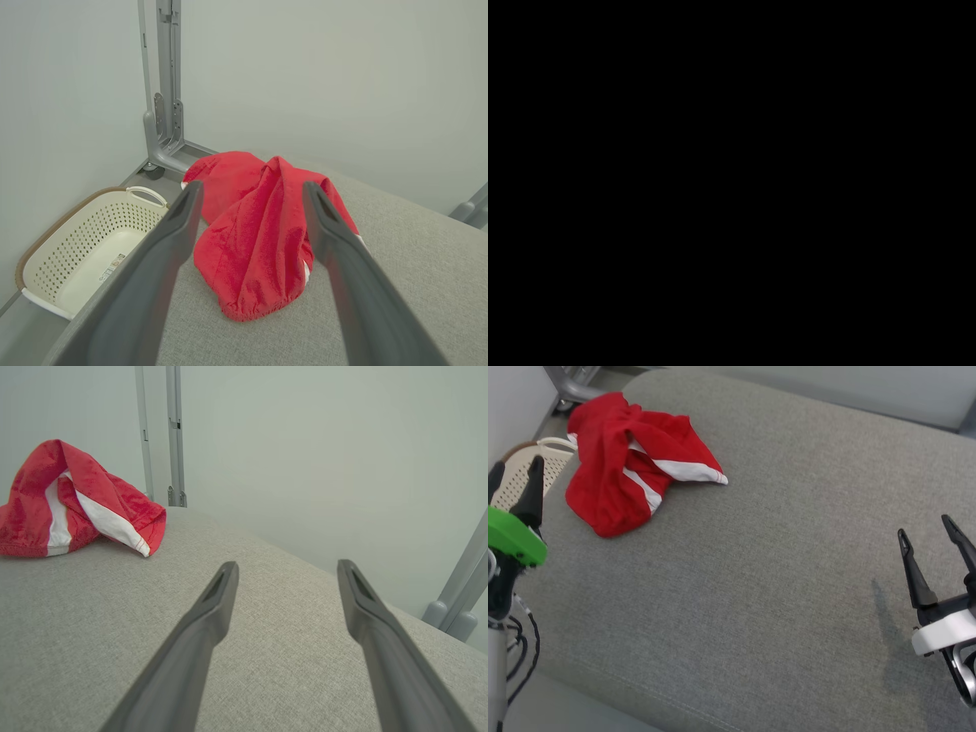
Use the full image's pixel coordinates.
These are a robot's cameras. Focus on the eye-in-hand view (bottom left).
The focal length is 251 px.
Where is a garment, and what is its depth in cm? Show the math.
Position in the image: (71, 503)
Opposite edges: (73, 446), (74, 550)
Apparent size = sqrt((74 - 73)^2 + (550 - 446)^2) = 104 px
True size: about 12.8 cm
Distance = focal length * true size / apparent size = 251 * 12.8 / 104 = 30.9 cm
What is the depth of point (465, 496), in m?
0.478
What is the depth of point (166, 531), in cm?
42.4
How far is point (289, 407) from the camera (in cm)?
62.8
